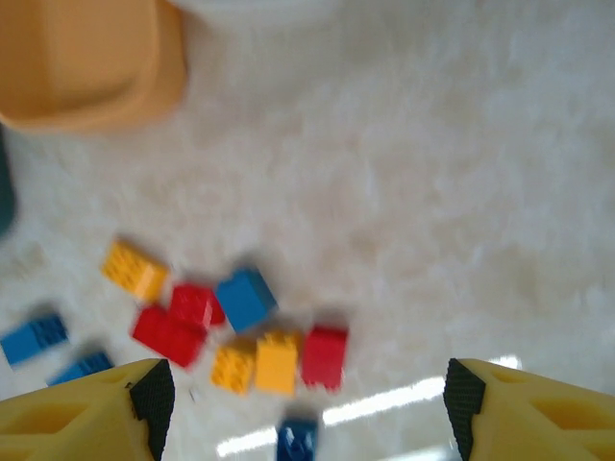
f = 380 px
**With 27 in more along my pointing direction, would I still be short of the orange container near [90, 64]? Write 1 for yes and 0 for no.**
0

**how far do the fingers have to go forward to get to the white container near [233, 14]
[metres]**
0.257 m

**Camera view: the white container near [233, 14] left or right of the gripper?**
left

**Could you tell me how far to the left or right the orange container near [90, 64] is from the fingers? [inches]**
left by 8.1 in

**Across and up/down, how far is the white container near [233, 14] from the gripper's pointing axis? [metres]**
left by 0.055 m; up by 0.099 m

